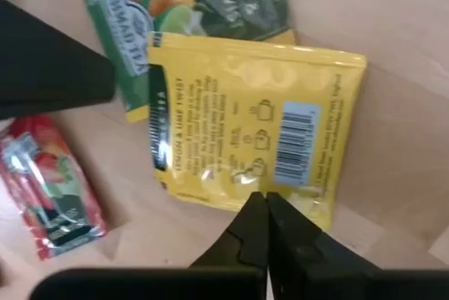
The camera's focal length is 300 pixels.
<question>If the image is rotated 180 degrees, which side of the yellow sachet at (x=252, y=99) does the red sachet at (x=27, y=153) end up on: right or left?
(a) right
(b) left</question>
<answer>a</answer>
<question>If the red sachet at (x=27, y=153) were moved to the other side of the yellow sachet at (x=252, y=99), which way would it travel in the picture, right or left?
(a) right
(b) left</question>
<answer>a</answer>
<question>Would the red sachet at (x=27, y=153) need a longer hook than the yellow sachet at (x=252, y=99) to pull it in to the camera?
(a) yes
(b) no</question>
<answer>a</answer>
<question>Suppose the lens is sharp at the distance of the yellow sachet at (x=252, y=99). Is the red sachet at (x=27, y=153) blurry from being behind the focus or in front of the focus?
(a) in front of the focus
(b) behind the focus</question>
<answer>b</answer>
